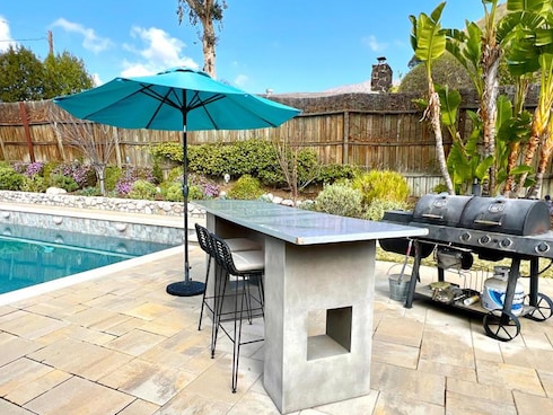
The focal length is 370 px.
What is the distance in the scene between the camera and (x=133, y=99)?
3.79 meters

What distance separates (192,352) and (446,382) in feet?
5.64

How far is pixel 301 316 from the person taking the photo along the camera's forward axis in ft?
6.39

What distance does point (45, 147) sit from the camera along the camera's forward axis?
42.0 ft

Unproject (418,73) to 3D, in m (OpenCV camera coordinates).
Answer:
(4.10, -3.87, 11.19)

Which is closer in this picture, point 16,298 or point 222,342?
point 222,342

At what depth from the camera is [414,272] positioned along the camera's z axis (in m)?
3.58

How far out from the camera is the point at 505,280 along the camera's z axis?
3171 millimetres

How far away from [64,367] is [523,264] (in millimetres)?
5454

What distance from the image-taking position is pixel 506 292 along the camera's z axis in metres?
3.01

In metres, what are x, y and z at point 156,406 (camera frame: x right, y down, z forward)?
(-0.68, 1.12, 2.00)

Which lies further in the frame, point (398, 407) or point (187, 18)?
point (187, 18)

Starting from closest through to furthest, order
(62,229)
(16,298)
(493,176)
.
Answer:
(16,298) < (493,176) < (62,229)

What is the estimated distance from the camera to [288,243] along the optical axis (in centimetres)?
189

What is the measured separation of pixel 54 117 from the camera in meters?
12.1

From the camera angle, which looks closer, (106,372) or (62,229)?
(106,372)

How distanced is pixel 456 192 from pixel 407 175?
1.82m

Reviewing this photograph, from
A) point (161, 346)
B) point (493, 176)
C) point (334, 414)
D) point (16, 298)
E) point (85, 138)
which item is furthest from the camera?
point (85, 138)

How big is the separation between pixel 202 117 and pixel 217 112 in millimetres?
274

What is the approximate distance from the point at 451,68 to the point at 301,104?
4780mm

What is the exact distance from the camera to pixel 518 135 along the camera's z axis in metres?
6.03

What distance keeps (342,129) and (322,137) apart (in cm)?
55

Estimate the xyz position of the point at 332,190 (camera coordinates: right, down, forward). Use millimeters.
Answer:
(1121, -345, 7587)
